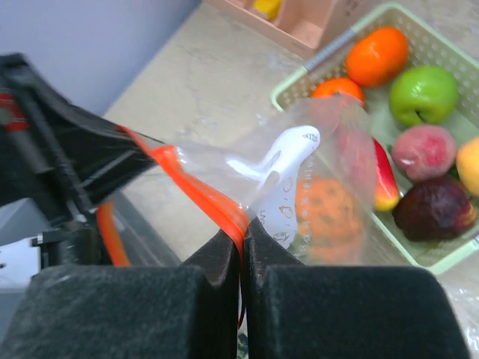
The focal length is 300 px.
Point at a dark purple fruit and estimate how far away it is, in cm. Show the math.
Location: (434, 209)
Edge pixels: (418, 182), (446, 239)
Apparent size = √((446 − 418)² + (239 − 182)²) = 64 px
Real size ≈ 7.1 cm
Depth = focal length × real size / apparent size = 300 × 7.1 / 64 = 33.3 cm
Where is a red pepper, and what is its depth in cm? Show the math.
Location: (382, 183)
Edge pixels: (386, 152), (388, 210)
Apparent size = √((388 − 386)² + (210 − 152)²) = 58 px
Real size ≈ 7.4 cm
Depth = focal length × real size / apparent size = 300 × 7.4 / 58 = 38.3 cm
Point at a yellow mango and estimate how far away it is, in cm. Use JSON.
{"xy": [468, 164], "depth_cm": 33.4}
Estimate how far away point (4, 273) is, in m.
0.341
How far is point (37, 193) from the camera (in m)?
0.170
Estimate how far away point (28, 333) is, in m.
0.030
